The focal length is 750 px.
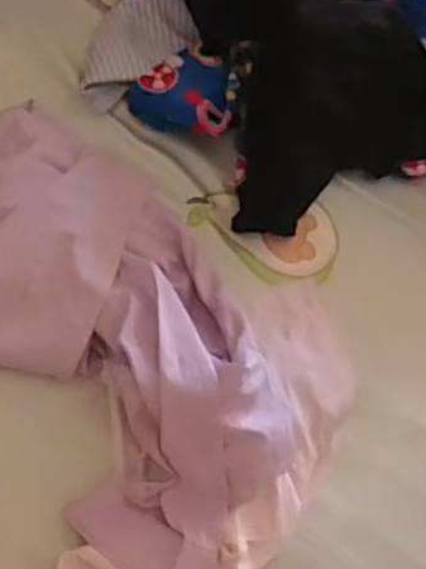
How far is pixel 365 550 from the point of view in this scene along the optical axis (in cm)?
79.5

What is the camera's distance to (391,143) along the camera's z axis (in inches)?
38.83

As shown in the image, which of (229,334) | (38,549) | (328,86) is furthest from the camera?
(328,86)

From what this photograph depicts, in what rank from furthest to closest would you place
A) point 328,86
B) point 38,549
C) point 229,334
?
point 328,86 > point 229,334 > point 38,549

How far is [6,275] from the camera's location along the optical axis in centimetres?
75.3

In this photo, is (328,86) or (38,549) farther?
(328,86)

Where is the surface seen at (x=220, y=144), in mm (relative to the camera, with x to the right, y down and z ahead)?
(7, -168, 953)

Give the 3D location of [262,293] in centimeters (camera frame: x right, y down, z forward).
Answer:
(5.6, 1.3, 88.1)

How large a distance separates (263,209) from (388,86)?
0.20 metres

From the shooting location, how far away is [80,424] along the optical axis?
0.76 meters

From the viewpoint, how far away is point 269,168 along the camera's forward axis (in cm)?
91.9

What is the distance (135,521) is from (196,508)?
6.3cm

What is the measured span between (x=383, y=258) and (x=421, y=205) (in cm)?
10.4

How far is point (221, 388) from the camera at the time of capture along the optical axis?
706mm

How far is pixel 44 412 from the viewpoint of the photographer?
754 millimetres

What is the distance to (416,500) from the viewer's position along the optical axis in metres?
0.84

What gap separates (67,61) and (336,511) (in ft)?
2.05

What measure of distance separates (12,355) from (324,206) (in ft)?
1.41

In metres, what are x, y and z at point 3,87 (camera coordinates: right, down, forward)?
(-0.252, -0.233, 0.909)

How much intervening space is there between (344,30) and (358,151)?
14.6 cm

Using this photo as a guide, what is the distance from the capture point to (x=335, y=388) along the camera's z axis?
84.6 centimetres

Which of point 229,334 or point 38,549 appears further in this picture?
point 229,334

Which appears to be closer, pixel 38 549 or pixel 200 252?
pixel 38 549
